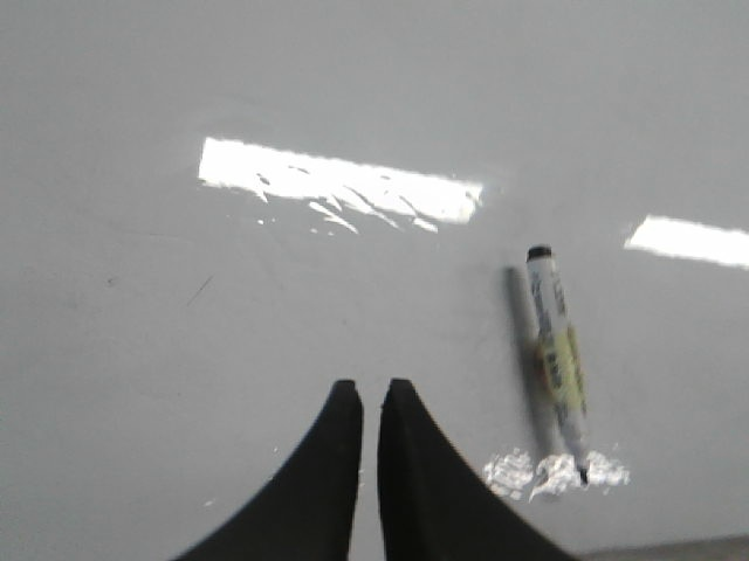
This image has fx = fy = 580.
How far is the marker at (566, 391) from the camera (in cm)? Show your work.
Real size ~ 13.7 cm
Edge pixels: (537, 245), (585, 483)
Size in pixels = sqrt((585 - 537)**2 + (483 - 245)**2) = 243 px
Depth = focal length * real size / size in pixels = 580 * 13.7 / 243 = 32.7 cm
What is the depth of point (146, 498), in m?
0.238
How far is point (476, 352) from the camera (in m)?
0.319
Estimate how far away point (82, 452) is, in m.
0.233
